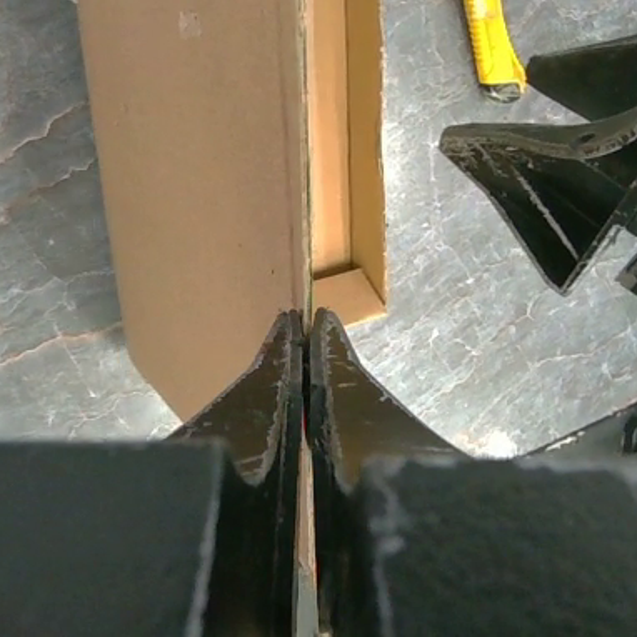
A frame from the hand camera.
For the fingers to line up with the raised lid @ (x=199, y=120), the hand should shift 3 centimeters left.
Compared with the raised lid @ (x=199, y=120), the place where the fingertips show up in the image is lower.
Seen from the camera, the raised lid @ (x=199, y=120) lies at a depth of 18 centimeters.
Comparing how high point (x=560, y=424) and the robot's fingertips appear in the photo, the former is lower.
